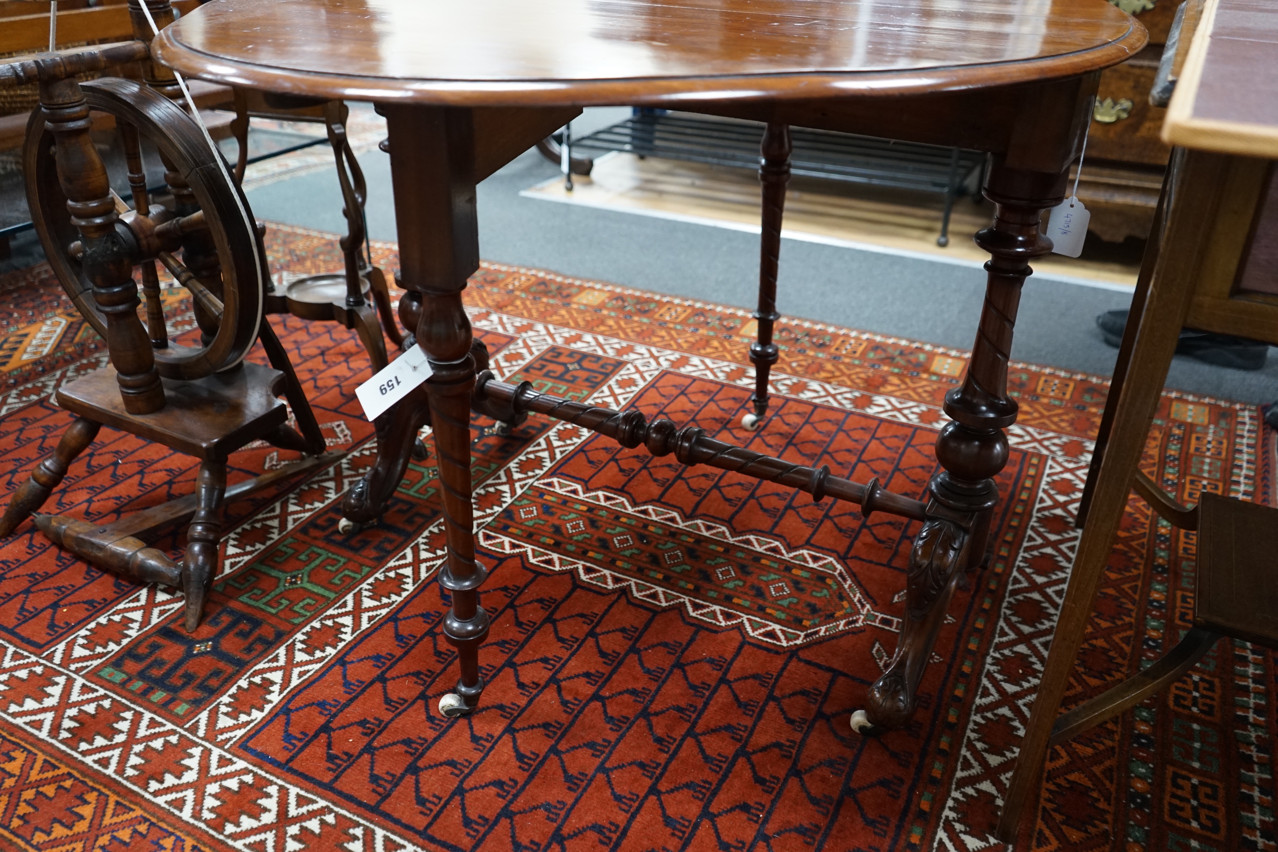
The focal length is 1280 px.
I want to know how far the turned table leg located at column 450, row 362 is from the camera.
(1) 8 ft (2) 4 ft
2

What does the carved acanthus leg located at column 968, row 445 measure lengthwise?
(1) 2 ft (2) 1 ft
1

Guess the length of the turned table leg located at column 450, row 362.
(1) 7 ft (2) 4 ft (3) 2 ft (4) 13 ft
3

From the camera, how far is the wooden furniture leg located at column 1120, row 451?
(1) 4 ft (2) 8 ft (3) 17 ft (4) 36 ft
1

